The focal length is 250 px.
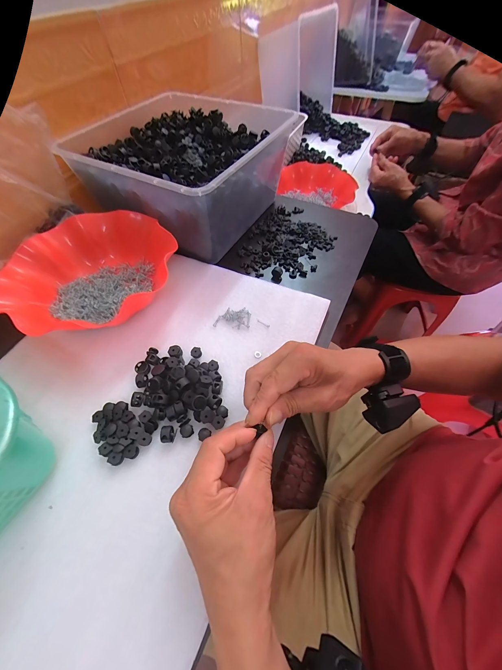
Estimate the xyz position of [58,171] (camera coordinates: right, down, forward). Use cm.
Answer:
(-29.7, -25.2, 38.3)

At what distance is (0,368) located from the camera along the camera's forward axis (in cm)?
32.4

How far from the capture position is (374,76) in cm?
114.1

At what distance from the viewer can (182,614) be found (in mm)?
203

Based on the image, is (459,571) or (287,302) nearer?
(459,571)

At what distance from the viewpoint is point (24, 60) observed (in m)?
0.334

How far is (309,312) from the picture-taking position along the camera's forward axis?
0.360 metres

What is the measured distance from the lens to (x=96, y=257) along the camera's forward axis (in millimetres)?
419

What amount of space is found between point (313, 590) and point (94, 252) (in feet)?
1.906

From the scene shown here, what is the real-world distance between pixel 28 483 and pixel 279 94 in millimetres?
1145

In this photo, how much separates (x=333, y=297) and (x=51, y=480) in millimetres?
417

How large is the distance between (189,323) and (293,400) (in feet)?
0.623

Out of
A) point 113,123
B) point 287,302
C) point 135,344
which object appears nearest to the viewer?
point 135,344

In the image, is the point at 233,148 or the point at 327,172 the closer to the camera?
the point at 233,148

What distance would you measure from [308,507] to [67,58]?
81.7 centimetres

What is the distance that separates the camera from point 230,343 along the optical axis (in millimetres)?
337

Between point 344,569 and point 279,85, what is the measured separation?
1.184 metres

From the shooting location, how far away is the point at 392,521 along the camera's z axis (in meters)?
0.275

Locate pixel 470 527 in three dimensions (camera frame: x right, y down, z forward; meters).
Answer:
(0.191, 0.168, 0.217)

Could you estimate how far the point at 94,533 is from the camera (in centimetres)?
23.1

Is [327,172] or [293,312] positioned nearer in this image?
[293,312]

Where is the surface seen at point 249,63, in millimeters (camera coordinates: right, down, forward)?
(-4, -757, 694)

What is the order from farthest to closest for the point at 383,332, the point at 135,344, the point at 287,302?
1. the point at 383,332
2. the point at 287,302
3. the point at 135,344
